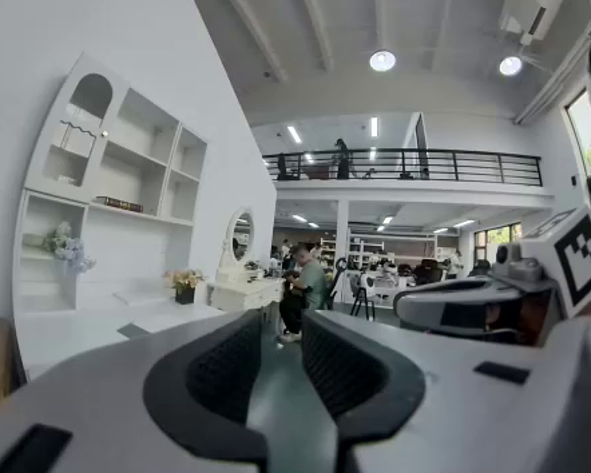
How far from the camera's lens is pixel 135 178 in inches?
41.41

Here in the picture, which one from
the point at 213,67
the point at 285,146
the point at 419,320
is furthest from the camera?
the point at 285,146

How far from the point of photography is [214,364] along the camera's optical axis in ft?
0.238

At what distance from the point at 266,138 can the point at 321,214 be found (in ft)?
10.183

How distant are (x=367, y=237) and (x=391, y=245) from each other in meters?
0.661

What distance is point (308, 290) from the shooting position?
2467mm

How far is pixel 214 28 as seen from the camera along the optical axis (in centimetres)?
304.7

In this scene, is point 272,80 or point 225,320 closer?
point 225,320

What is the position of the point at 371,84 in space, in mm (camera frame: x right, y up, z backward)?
(2169, 4109, -4481)

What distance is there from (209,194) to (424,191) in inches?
182.00

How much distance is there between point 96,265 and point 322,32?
18.799 ft

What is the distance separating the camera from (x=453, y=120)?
4.351 metres

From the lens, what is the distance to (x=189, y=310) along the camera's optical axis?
3.558 ft

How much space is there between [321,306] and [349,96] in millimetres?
5284

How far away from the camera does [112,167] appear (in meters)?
0.890

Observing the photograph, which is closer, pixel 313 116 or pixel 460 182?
pixel 460 182

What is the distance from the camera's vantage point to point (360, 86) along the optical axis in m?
4.555

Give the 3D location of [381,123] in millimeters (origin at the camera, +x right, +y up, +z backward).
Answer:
(2682, 3360, -5316)

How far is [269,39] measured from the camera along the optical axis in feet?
11.755

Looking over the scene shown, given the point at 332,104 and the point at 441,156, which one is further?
the point at 332,104

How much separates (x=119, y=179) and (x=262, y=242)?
6.747 ft

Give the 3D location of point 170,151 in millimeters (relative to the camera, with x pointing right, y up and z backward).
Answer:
(-778, 516, -1046)

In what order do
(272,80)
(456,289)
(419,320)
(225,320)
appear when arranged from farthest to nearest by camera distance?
(272,80) → (456,289) → (419,320) → (225,320)
